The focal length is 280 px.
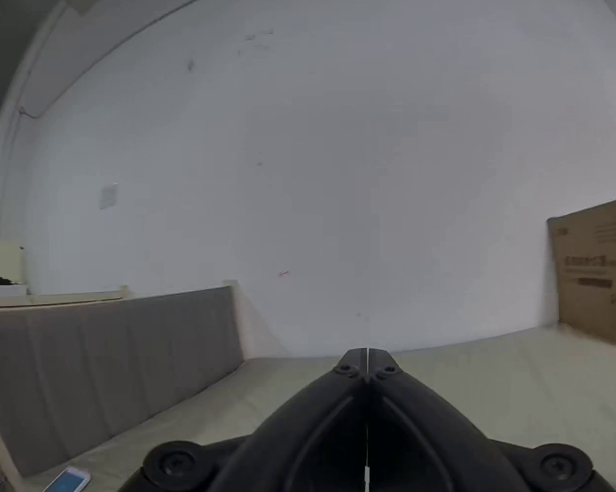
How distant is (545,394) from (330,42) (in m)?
1.845

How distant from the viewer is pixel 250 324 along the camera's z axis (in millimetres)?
1332

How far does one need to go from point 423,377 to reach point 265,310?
77.4cm

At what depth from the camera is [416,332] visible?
3.611 ft

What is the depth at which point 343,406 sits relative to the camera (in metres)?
0.075

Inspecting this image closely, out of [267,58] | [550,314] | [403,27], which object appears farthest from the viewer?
[267,58]

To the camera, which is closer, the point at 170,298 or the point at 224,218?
the point at 170,298

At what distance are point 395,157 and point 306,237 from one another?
54.7cm

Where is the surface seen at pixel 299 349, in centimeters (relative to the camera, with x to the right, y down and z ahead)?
(-5.3, 48.2, 125.1)

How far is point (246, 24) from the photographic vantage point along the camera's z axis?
1513 millimetres

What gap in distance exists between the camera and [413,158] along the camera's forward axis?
3.766 feet

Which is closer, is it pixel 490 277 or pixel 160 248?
pixel 490 277

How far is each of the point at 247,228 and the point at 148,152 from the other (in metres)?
0.993

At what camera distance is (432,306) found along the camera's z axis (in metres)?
1.087

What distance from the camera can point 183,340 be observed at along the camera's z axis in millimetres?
902

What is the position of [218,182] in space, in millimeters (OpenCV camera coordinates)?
(-487, -327, 1437)

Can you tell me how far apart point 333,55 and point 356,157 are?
656 millimetres

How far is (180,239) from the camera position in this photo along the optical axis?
1489 mm

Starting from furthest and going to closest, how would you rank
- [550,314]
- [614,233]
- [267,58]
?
1. [267,58]
2. [550,314]
3. [614,233]

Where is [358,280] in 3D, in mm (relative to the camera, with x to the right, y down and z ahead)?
(216, 153, 1192)

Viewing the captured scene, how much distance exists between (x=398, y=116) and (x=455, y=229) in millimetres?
604

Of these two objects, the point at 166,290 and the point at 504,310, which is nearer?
the point at 504,310

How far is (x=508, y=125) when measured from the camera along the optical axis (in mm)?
1008
